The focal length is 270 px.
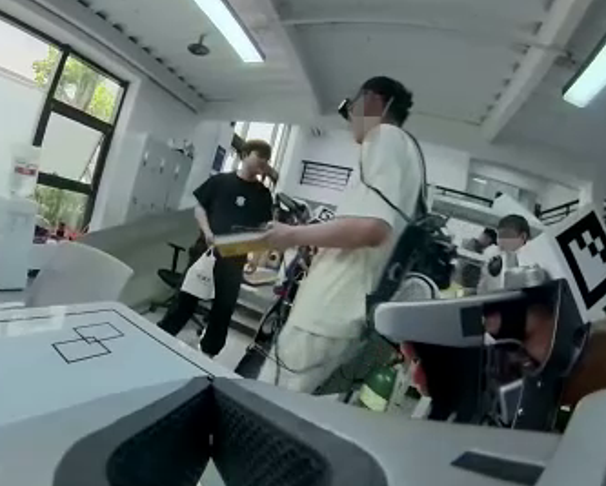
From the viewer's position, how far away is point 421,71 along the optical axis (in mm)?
2481

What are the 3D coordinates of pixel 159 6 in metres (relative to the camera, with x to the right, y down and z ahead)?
(-1.144, -2.257, 1.843)

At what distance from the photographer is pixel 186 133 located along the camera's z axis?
3.747 metres

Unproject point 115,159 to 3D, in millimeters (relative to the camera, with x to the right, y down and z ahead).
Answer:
(-2177, -1051, 2681)

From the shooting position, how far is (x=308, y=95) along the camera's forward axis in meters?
2.945

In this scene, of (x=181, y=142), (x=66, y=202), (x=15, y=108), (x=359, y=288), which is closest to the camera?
(x=359, y=288)

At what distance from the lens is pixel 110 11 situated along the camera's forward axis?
1.808 meters

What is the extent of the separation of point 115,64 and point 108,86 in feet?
1.216

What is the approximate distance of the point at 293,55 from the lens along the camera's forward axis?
2.252m

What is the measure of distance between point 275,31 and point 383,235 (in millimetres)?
2107

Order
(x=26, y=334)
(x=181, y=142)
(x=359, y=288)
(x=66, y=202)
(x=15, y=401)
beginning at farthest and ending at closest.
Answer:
(x=181, y=142)
(x=66, y=202)
(x=359, y=288)
(x=26, y=334)
(x=15, y=401)

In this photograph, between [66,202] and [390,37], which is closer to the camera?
[390,37]

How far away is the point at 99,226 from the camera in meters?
2.701

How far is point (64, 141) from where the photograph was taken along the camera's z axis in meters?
2.229

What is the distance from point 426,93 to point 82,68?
3.851 m

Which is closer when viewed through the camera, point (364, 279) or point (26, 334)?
point (26, 334)

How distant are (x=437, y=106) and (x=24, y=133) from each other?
4505 mm

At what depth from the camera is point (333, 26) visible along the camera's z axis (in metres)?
2.084

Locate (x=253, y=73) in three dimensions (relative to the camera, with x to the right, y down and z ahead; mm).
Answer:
(-482, -2057, 3017)

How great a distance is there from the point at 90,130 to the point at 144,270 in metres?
1.941

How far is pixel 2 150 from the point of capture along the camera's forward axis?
5.110 ft

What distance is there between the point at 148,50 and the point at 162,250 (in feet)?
8.202

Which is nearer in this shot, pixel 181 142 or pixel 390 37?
pixel 390 37
